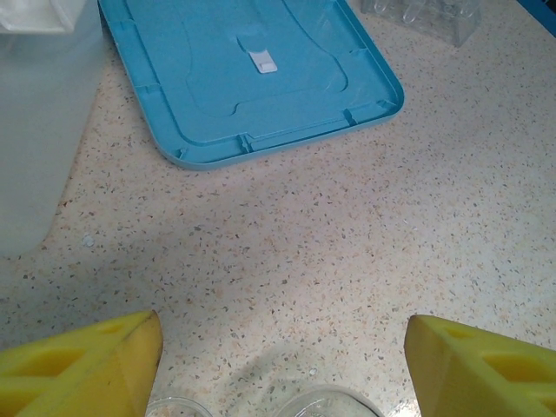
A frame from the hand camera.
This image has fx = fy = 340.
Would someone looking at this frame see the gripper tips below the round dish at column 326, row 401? No.
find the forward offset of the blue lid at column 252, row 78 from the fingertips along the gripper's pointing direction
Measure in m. 0.262 metres.
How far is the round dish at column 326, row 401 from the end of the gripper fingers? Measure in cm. The fingertips are 15.9 centimetres from the round dish at column 326, row 401.
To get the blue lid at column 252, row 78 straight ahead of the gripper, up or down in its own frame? In the gripper's own frame, pointing straight at the blue lid at column 252, row 78 requires the gripper to move up.
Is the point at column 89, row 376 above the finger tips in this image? No.
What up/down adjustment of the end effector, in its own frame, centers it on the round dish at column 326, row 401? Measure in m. The up/down move of the end effector in its own frame that lines it up with the round dish at column 326, row 401 is 0.139 metres down.
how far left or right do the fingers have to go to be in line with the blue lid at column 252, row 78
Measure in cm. Close to 3.0 centimetres to the left.
